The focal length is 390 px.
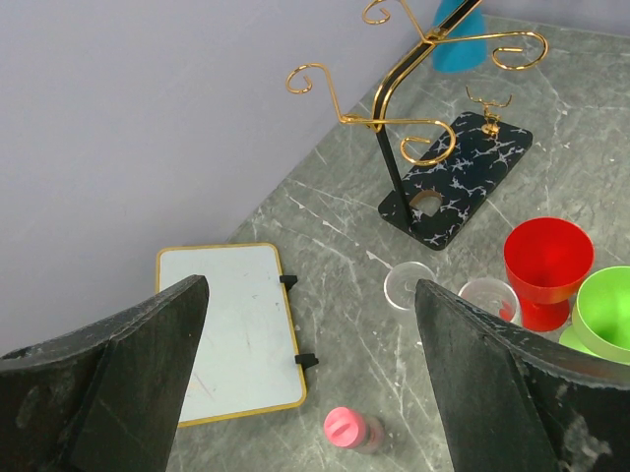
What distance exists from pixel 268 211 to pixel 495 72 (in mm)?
538

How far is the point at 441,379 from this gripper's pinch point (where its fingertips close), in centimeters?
5.5

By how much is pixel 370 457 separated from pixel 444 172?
46.5cm

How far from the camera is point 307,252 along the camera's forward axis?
2.370 feet

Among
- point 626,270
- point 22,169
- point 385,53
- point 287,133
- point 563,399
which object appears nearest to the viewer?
point 563,399

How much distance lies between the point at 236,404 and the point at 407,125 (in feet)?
1.98

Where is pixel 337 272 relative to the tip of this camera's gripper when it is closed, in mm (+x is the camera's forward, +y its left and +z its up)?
(526, -39, -41)

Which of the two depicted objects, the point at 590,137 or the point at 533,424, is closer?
the point at 533,424

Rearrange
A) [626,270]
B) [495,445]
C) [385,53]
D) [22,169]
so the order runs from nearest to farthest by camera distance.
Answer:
1. [495,445]
2. [626,270]
3. [22,169]
4. [385,53]

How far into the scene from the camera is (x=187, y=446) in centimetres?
62.2

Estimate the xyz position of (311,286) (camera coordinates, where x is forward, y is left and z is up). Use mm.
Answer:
(682, 4, -85)

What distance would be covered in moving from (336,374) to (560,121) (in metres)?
0.57

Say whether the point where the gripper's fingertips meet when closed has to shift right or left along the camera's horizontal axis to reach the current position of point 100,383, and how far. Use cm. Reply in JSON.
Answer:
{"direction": "left", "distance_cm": 4.3}

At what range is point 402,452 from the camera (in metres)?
0.51

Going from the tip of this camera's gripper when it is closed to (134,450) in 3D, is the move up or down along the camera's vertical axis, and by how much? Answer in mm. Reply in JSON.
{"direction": "down", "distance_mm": 32}

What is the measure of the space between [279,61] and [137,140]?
11.24 inches

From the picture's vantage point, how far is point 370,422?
1.593ft

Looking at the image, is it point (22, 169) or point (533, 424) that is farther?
point (22, 169)

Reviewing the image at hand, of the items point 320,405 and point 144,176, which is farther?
point 144,176

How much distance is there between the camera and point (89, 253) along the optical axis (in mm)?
637

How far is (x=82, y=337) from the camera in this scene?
0.283 ft

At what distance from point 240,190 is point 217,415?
0.42 metres

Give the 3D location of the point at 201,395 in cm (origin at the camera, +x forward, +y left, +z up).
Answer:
(53.4, 15.7, -21.9)

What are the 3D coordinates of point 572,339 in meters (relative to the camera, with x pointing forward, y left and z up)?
(0.493, -0.334, -0.131)

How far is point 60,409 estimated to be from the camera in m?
0.06

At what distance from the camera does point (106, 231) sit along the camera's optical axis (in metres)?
0.64

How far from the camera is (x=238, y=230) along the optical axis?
2.673ft
